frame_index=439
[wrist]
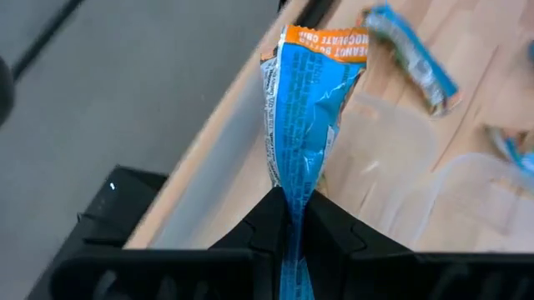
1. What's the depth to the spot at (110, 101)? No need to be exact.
Around 119 centimetres.
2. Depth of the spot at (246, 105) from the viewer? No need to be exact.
Around 25 centimetres.
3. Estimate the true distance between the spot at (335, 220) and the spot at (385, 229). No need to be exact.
Around 19 centimetres.
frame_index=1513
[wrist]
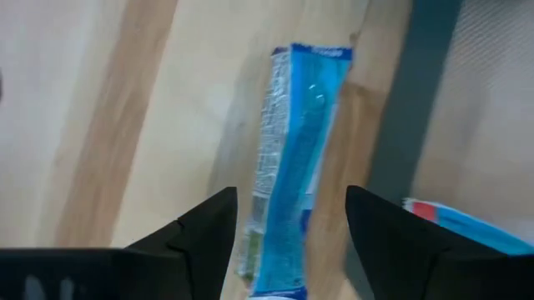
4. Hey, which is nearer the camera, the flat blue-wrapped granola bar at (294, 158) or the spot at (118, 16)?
The flat blue-wrapped granola bar at (294, 158).
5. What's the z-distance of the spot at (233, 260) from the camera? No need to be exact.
Around 15 centimetres.
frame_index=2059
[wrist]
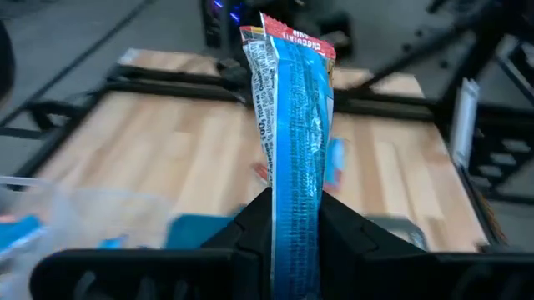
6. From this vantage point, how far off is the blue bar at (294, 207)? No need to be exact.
Around 8 centimetres.
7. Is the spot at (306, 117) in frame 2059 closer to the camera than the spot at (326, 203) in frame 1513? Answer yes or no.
Yes.
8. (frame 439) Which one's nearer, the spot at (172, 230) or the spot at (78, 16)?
The spot at (172, 230).
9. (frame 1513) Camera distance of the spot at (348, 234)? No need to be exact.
Around 15 centimetres.
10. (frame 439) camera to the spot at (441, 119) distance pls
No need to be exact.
Around 26 centimetres.
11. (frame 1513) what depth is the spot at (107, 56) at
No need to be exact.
Around 15 centimetres.
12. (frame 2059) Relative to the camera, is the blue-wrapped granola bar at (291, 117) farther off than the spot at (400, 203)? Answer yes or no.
No.
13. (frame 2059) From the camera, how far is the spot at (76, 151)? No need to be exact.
Around 49 centimetres.
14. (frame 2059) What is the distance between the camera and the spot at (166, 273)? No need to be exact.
Around 4 centimetres.
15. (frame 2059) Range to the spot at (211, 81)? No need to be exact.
Around 63 centimetres.
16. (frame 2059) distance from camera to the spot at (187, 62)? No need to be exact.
Around 69 centimetres.
